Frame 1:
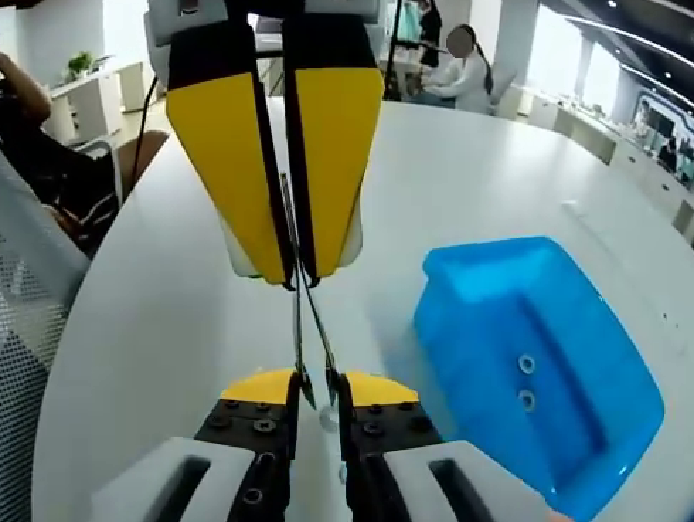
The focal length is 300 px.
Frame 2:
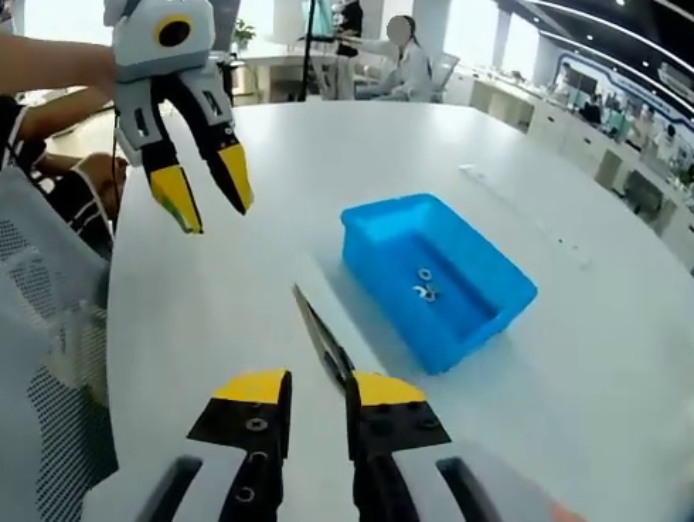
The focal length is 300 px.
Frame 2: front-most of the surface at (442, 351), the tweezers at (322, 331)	the surface at (442, 351)
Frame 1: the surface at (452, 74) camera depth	67.7 inches
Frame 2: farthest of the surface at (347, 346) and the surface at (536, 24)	the surface at (536, 24)
